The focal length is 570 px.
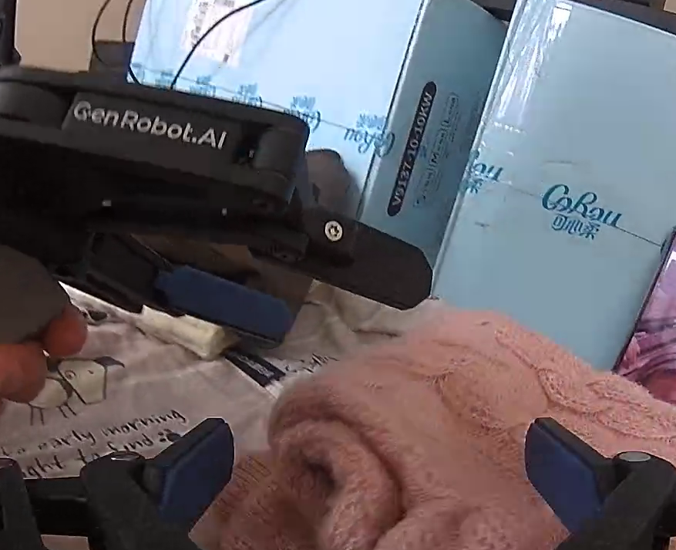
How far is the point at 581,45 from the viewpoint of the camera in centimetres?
34.6

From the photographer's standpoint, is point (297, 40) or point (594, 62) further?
point (297, 40)

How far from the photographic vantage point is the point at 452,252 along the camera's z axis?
0.416m

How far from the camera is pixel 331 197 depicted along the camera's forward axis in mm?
428

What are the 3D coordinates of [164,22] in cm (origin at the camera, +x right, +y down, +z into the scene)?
(-23.0, -32.8, 67.9)

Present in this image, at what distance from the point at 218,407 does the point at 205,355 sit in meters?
0.045

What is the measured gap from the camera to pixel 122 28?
2009 mm

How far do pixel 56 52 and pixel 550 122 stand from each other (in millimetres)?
2050

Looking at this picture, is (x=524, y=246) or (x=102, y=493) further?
(x=524, y=246)

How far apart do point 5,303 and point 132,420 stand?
5.19 inches

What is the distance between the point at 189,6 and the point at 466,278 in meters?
0.492

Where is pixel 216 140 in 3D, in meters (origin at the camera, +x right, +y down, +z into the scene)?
(-0.022, -0.024, 0.099)

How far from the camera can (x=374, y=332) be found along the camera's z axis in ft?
1.301

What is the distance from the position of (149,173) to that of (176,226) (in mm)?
23

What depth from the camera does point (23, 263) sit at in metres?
0.135

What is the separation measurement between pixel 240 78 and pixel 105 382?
40.1cm

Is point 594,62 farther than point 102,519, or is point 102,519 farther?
point 594,62

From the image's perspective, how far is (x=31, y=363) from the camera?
0.139m

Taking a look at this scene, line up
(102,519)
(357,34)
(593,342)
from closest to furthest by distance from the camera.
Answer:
1. (102,519)
2. (593,342)
3. (357,34)

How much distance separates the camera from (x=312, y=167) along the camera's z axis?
0.440 metres

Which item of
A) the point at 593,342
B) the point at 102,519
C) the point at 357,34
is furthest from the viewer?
the point at 357,34

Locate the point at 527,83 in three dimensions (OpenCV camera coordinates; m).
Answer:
(0.130, -0.134, 0.370)

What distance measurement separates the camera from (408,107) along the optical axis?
1.492ft
